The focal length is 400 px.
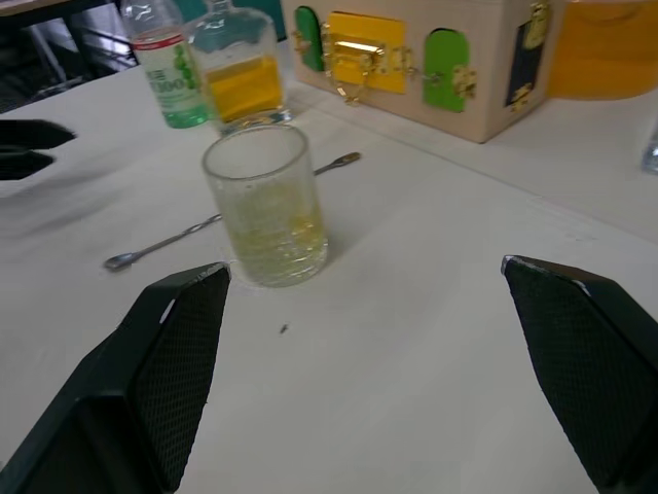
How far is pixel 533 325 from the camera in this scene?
9.1 cm

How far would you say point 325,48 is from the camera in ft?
1.597

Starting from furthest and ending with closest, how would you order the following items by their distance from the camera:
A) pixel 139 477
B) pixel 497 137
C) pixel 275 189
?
1. pixel 497 137
2. pixel 275 189
3. pixel 139 477

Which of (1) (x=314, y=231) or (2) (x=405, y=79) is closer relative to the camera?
(1) (x=314, y=231)

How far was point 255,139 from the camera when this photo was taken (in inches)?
11.24

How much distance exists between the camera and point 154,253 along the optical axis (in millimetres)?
336

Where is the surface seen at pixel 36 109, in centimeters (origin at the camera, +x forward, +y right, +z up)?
(62.2, -45.4, 21.1)

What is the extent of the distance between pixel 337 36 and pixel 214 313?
0.443 meters

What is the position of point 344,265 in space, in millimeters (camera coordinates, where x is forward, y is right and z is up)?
(301, 13, -15)

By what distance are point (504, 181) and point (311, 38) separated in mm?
303

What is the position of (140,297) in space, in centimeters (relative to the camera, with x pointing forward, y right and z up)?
(7.2, -3.4, -1.0)

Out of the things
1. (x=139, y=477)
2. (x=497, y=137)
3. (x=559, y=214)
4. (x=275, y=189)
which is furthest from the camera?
(x=497, y=137)

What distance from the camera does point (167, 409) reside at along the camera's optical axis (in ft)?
0.215

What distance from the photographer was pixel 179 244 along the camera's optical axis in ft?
1.119

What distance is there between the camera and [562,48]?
0.401 metres

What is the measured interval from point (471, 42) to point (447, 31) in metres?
0.026

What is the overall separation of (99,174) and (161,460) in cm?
46.5

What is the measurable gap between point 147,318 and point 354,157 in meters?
0.356

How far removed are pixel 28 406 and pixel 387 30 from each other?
425mm

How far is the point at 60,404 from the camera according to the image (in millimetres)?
56

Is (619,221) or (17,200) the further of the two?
(17,200)

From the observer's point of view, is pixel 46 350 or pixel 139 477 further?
pixel 46 350

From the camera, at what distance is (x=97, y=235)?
36.6 centimetres
